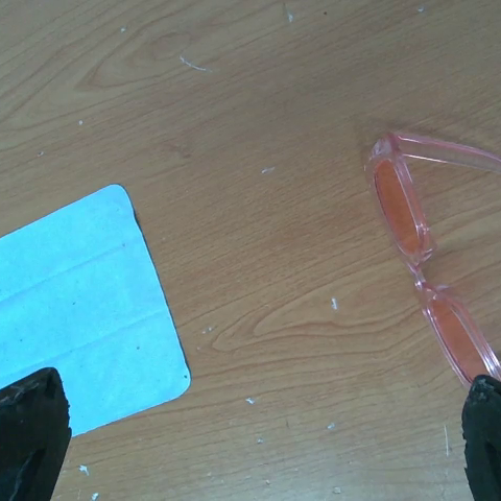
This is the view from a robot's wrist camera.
Figure out the distance from the fingertips to the light-blue cloth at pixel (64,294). A rough figure will do. Use a full sentence. -> The distance separating the light-blue cloth from the fingertips is 8 inches.
